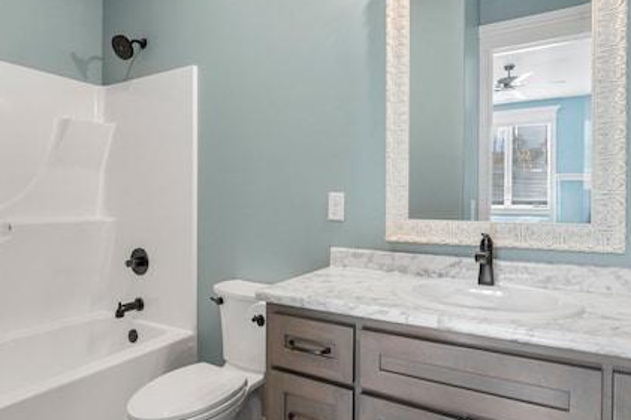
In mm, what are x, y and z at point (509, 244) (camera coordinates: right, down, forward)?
(685, 121, 1443)

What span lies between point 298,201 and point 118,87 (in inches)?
59.4

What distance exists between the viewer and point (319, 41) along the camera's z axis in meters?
1.83

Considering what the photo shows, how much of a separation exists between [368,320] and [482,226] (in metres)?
0.63

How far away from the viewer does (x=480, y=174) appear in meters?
1.50

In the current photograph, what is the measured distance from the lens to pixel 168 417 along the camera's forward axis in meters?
1.40

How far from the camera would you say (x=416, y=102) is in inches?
63.8

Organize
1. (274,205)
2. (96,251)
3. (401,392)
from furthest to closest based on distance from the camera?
1. (96,251)
2. (274,205)
3. (401,392)

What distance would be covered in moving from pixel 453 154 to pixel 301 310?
83cm

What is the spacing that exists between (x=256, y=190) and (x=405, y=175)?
2.52ft

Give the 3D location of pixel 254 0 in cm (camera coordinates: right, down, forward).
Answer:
(-30, -104, 201)

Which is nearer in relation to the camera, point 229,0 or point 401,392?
point 401,392

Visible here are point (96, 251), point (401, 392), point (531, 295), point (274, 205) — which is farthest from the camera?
point (96, 251)

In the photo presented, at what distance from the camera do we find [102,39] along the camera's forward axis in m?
2.66

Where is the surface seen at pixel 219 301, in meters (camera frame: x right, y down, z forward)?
(-0.46, 0.43, 1.94)

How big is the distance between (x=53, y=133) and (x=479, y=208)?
2349 mm

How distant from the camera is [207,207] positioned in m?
2.20

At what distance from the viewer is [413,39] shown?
162 cm

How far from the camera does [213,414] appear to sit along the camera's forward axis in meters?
1.48

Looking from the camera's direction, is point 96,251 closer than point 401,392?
No

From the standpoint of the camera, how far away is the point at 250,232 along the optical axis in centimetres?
206

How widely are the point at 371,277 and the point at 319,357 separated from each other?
439 millimetres

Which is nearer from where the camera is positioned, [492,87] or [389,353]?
[389,353]
